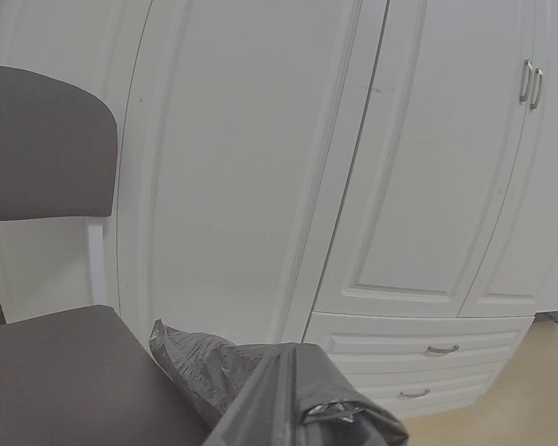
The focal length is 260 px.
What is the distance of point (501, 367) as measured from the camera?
2.208ft

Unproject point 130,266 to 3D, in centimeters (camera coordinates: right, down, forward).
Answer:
(-29.0, 8.5, 46.9)

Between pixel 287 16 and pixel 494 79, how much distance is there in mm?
441

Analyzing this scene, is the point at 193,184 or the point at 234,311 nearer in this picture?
the point at 193,184

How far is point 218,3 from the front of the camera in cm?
34.2

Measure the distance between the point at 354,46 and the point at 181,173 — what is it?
364 millimetres

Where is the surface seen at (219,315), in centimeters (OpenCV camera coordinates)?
(-12.2, 18.9, 51.2)

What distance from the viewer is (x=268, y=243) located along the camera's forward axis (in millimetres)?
471

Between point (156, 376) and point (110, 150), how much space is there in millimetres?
343

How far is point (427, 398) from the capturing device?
67.1 centimetres

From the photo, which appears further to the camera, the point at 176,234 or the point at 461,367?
the point at 461,367

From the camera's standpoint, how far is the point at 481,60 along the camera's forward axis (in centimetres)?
38.5

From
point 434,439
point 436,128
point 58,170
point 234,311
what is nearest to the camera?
point 58,170

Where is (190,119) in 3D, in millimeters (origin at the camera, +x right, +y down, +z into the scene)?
(-146, -168, 399)

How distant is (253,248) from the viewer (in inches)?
18.61

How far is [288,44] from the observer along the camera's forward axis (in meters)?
0.371

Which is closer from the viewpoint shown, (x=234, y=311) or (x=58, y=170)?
(x=58, y=170)

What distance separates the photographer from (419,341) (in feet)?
1.891

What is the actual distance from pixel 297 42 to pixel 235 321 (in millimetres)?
531

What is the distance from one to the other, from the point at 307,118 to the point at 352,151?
9.6 cm

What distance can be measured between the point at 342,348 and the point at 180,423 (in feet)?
1.344

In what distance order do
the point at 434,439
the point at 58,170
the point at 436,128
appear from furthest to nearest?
the point at 434,439
the point at 436,128
the point at 58,170

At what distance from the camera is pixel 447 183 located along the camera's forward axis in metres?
0.460
